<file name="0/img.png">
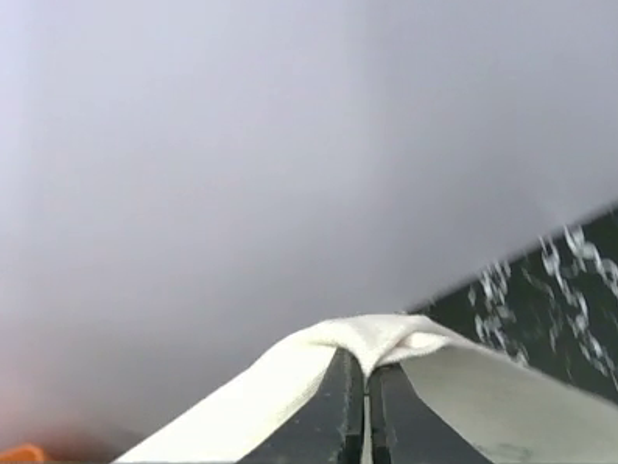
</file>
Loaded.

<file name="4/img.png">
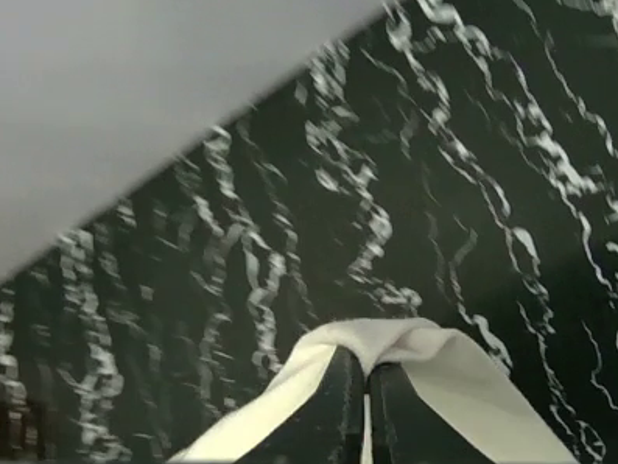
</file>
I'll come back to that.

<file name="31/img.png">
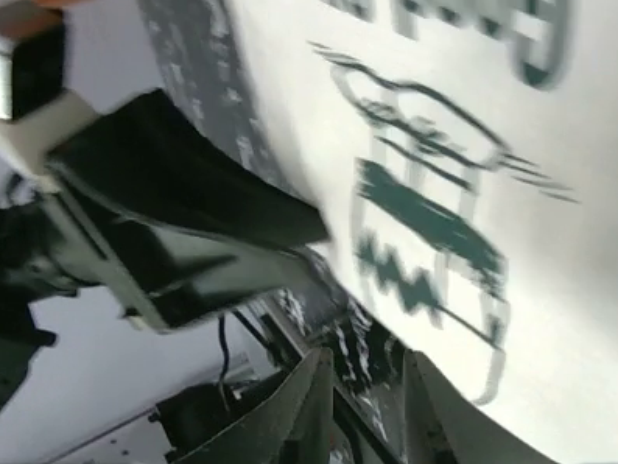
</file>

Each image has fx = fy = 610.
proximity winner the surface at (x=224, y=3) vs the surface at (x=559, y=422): surface at (x=559, y=422)
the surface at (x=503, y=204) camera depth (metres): 0.164
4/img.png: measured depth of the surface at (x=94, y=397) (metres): 0.635
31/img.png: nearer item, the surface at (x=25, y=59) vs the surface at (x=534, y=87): surface at (x=534, y=87)
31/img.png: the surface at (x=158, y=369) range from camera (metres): 0.921
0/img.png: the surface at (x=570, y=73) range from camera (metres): 0.635
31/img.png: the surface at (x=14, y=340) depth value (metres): 0.362
